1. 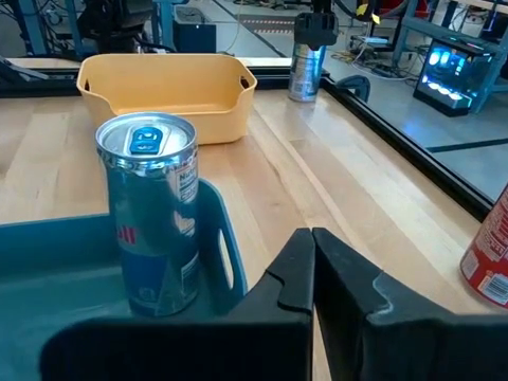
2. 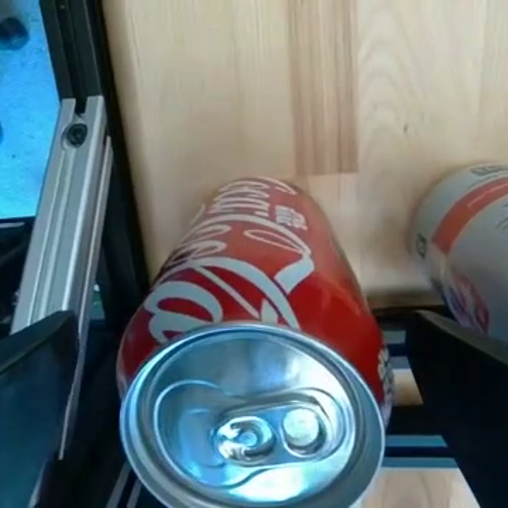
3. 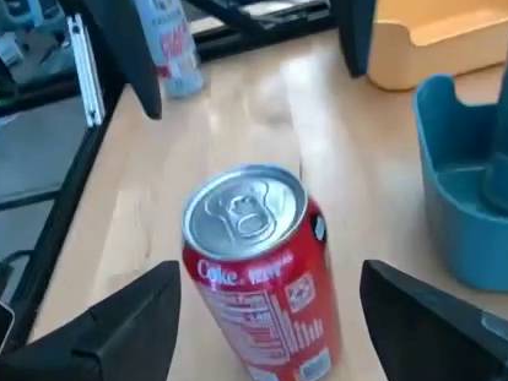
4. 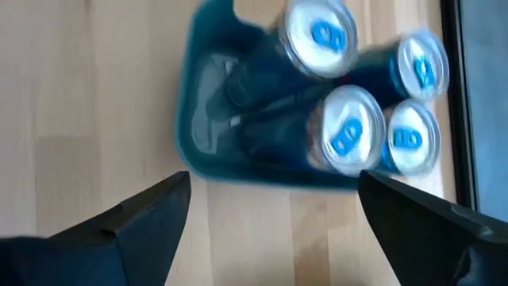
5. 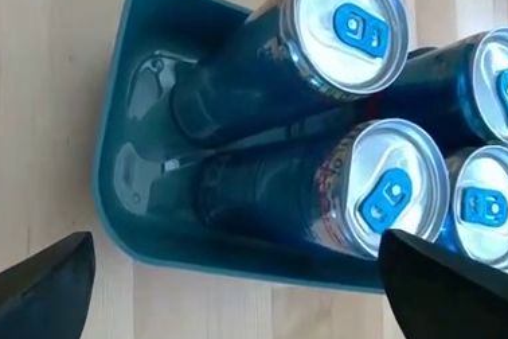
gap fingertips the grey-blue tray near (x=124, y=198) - 16.1 centimeters.
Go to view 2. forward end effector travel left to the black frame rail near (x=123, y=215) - 9.4 centimeters.
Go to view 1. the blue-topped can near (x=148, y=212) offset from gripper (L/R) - Left 8.2 centimeters.
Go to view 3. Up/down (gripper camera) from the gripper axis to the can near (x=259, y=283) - Down.
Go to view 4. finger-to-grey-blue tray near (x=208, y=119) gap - 17.1 centimeters.
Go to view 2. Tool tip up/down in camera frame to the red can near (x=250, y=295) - Up.
